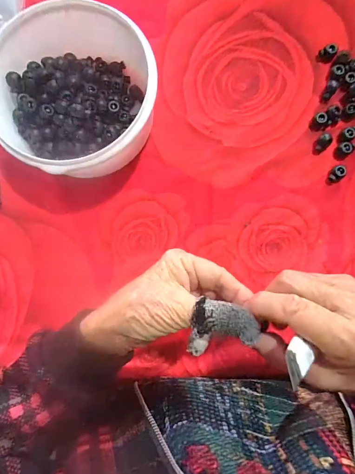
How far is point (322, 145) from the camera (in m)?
0.32
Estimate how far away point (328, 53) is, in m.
0.34
